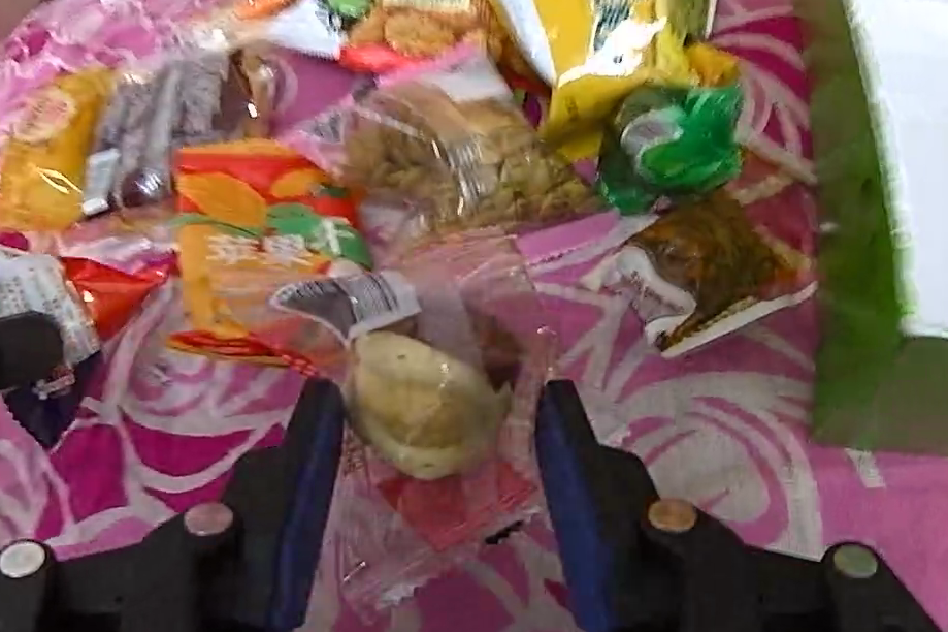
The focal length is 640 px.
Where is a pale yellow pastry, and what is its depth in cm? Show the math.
Pixel: (428, 404)
Endpoints: (347, 378), (498, 447)
Span in pixels = sqrt((498 - 347)^2 + (447 - 378)^2) = 166 px
Physical span ≈ 2.9 cm
Depth = focal length * physical span / span in pixels = 640 * 2.9 / 166 = 11.2 cm
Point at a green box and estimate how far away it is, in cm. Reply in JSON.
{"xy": [856, 208], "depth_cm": 12.3}
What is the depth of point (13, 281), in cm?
15.5
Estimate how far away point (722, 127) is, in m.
0.160
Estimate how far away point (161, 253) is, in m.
0.230
